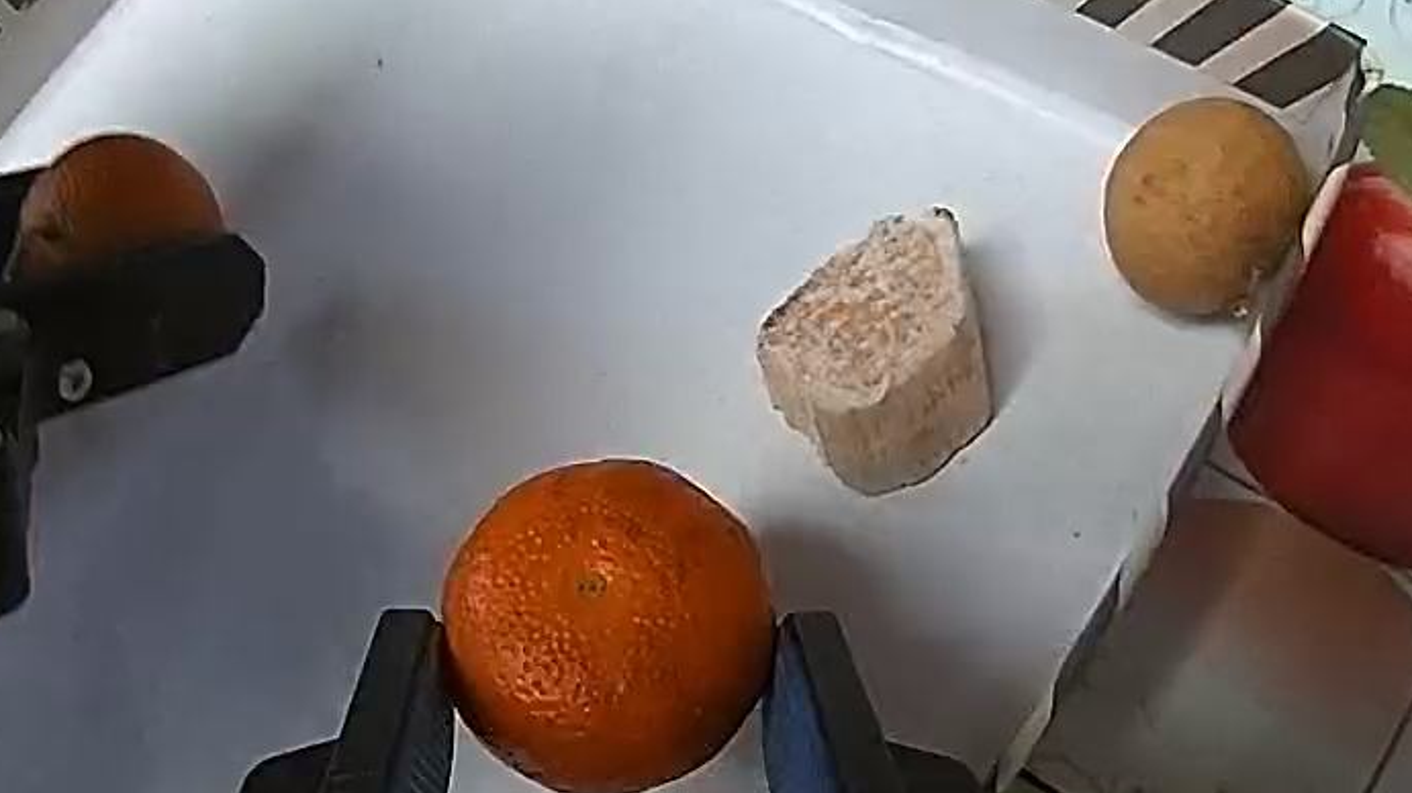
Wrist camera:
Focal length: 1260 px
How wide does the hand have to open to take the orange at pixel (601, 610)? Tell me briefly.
roughly 3.0 centimetres
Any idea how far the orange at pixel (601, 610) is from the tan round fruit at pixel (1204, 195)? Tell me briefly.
Around 9.0 centimetres.
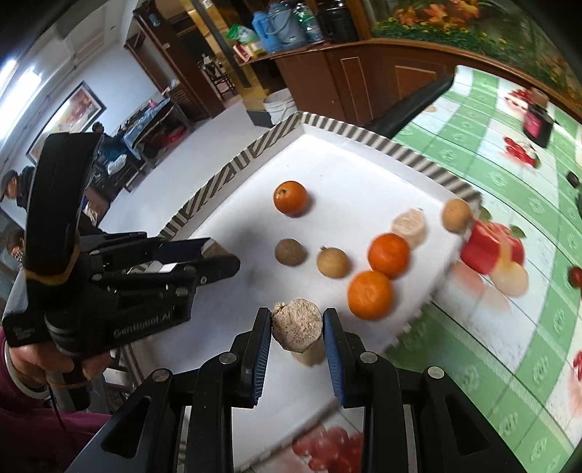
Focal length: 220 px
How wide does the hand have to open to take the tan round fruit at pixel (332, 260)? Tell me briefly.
roughly 2.5 centimetres
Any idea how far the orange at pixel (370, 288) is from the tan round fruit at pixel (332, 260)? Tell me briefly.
Around 3.7 centimetres.
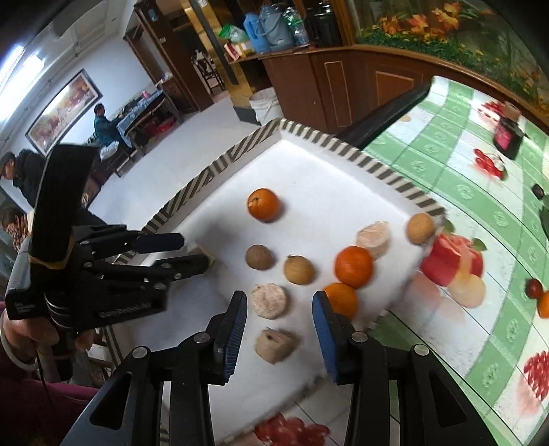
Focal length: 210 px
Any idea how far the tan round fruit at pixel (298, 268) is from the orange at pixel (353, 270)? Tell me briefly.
Around 4.3 centimetres.
